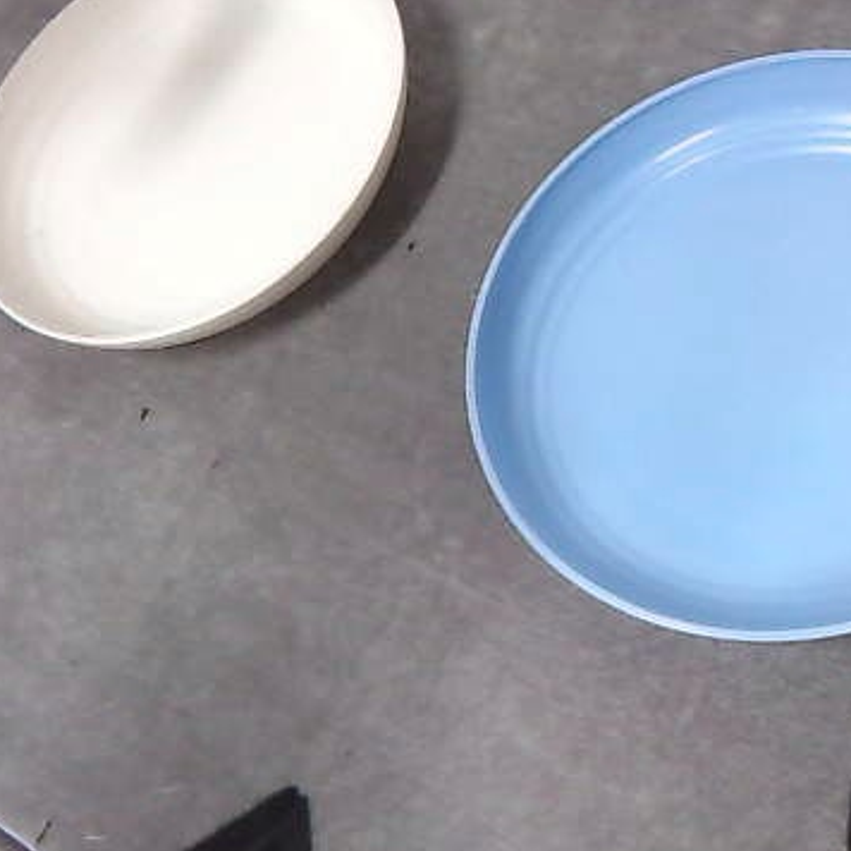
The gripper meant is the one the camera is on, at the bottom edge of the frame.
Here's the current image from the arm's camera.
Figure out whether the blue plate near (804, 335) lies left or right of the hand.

right

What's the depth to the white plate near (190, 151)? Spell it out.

seventeen inches

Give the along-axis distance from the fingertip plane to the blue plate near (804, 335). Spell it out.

ten inches

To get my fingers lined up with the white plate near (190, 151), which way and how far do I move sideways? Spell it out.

six inches left

